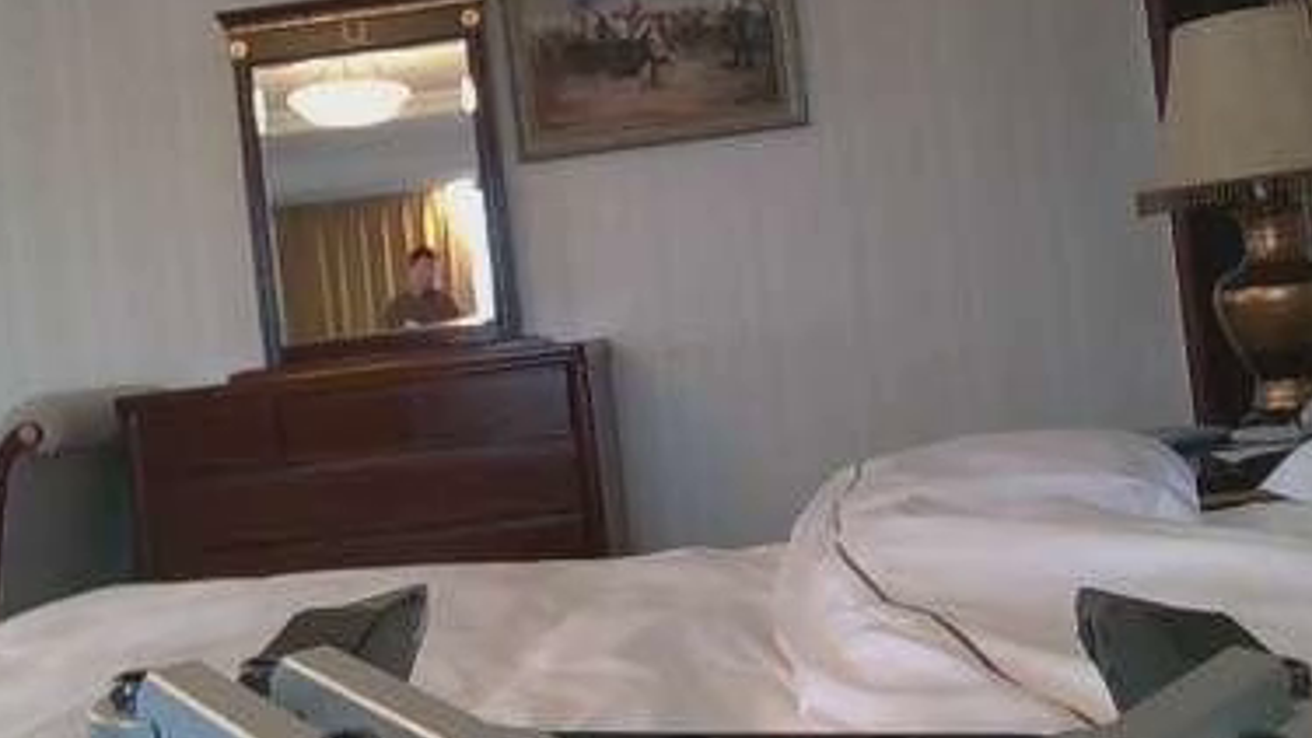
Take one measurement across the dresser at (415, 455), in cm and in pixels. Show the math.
Actual span ≈ 113.6 cm
Edge pixels: (131, 473), (613, 444)
Span in pixels = sqrt((613 - 131)^2 + (473 - 444)^2) = 483 px
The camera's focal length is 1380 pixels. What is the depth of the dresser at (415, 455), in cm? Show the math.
Distance from the camera = focal length * actual span / span in pixels = 1380 * 113.6 / 483 = 324.6 cm
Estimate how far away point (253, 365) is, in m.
3.596
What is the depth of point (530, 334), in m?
3.537
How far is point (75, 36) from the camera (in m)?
3.631
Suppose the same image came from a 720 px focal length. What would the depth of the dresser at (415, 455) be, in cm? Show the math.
Distance from the camera = focal length * actual span / span in pixels = 720 * 113.6 / 483 = 169.3 cm
